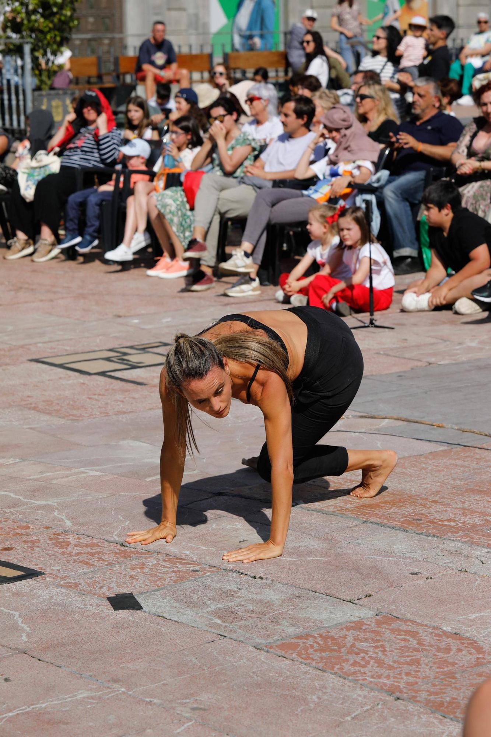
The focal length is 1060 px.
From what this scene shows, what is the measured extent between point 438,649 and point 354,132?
7.55 meters

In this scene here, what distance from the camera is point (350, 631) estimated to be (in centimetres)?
328

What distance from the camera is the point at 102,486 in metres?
4.90

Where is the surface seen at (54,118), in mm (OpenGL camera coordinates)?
(-2684, 3504, -14922)

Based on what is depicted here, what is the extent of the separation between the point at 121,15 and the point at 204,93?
8.32 m

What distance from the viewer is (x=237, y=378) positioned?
378cm

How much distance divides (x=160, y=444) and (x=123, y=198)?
6186 mm

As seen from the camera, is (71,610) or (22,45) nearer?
(71,610)

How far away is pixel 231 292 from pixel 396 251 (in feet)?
5.65

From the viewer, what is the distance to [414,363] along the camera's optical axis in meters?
7.04

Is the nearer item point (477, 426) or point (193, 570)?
point (193, 570)

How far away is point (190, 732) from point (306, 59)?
14245 millimetres

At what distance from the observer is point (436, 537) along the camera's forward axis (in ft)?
13.5

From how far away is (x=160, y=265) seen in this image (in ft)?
35.8

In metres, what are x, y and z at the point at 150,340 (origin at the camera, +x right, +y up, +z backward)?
(-0.71, 0.21, -7.98)

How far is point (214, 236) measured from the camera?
33.8 ft

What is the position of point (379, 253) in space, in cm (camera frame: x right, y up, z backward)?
(107, 92, -845)

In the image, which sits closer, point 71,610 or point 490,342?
point 71,610

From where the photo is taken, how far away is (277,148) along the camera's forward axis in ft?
34.1

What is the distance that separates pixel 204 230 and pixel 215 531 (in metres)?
6.21

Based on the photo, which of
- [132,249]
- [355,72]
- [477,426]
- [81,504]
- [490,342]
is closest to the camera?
[81,504]

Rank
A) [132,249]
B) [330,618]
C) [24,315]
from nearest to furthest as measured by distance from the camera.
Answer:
[330,618], [24,315], [132,249]

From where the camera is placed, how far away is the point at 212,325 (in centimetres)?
402
